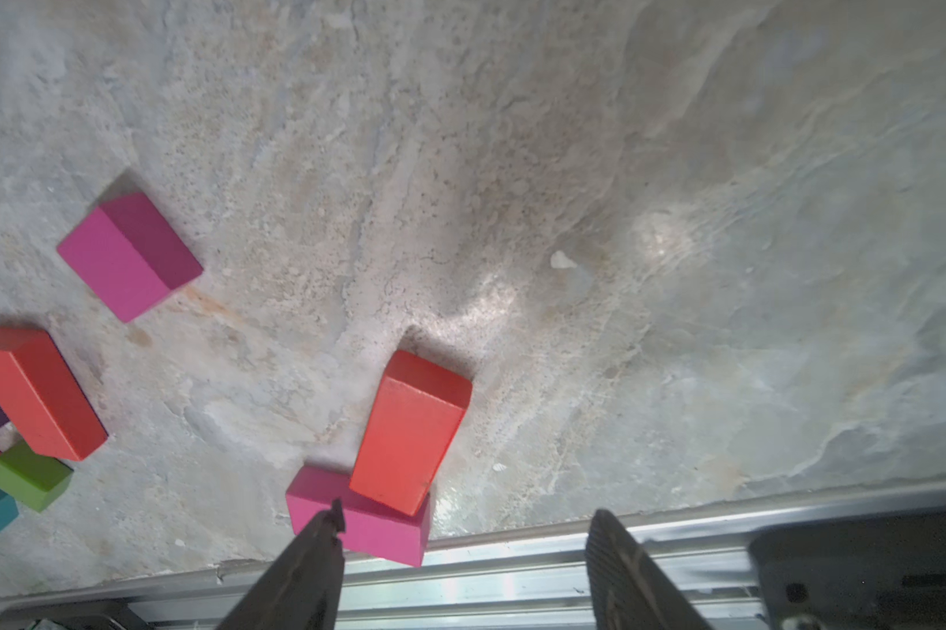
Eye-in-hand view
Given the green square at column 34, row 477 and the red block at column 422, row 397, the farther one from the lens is the green square.
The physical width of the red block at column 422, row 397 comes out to 2.8 centimetres.
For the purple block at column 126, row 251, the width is 3.3 centimetres.
